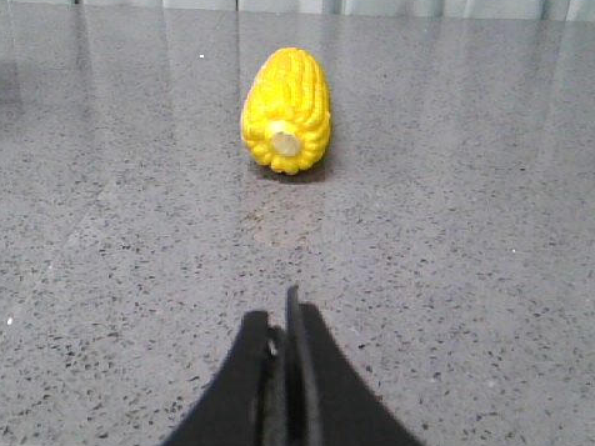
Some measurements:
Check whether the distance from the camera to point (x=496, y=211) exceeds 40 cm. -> No.
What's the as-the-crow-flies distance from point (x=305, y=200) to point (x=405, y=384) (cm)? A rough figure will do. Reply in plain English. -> 13 cm or so.
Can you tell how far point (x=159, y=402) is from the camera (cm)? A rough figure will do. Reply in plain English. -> Estimated at 21 cm.
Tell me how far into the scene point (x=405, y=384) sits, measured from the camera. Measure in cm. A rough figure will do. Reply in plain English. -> 22 cm or so.
